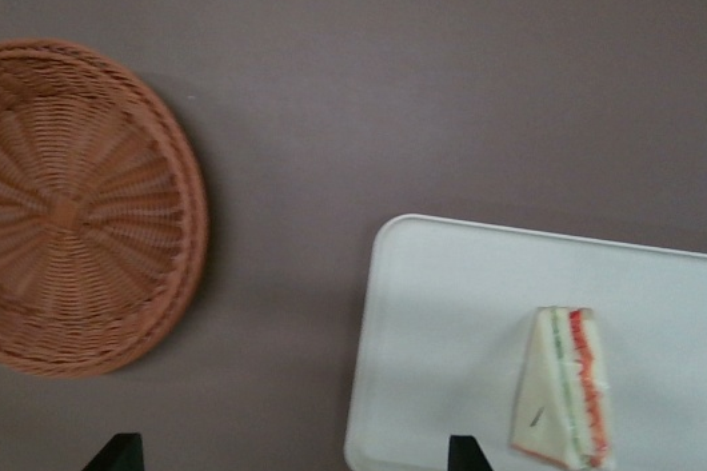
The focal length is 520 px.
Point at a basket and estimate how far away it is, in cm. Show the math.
Pixel: (50, 203)
Opposite edges: (58, 42), (58, 376)
Apparent size = 376 − 42 = 334 px
Real size ≈ 28.7 cm
Depth = focal length × real size ÷ apparent size = 520 × 28.7 ÷ 334 = 44.7 cm
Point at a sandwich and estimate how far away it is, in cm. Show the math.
Pixel: (563, 390)
Opposite edges: (562, 307), (562, 468)
Apparent size = 468 − 307 = 161 px
Real size ≈ 14.5 cm
Depth = focal length × real size ÷ apparent size = 520 × 14.5 ÷ 161 = 46.8 cm
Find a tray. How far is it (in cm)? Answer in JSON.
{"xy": [442, 348], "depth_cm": 49.3}
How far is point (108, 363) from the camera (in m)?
0.458
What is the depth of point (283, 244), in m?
0.489
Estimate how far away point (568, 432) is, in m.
0.411
